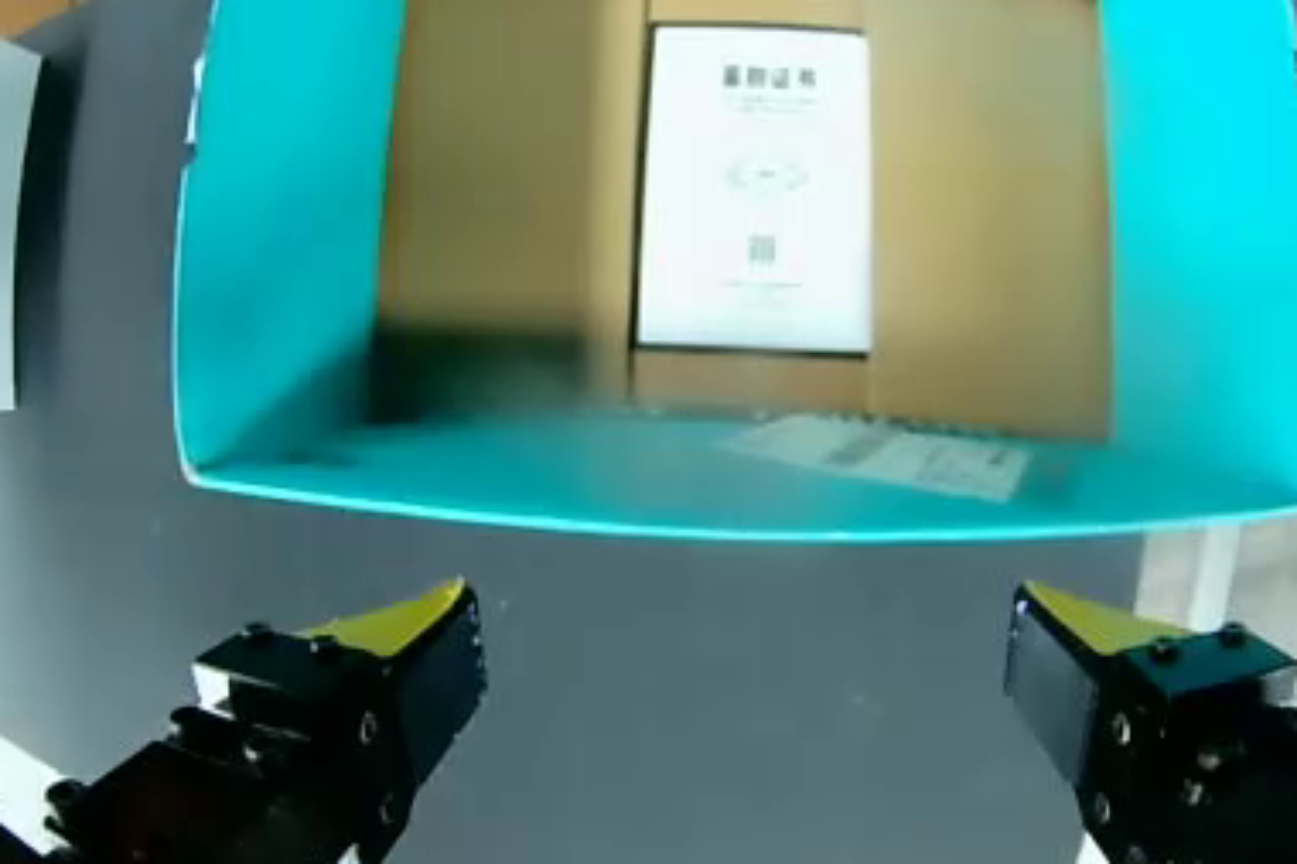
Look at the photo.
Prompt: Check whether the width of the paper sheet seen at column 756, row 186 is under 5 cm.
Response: No

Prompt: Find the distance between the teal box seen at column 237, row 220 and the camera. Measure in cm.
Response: Around 21.9 cm

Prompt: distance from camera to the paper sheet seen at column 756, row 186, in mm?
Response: Around 346 mm

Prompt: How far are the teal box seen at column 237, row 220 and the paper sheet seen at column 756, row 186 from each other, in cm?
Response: Around 23.5 cm

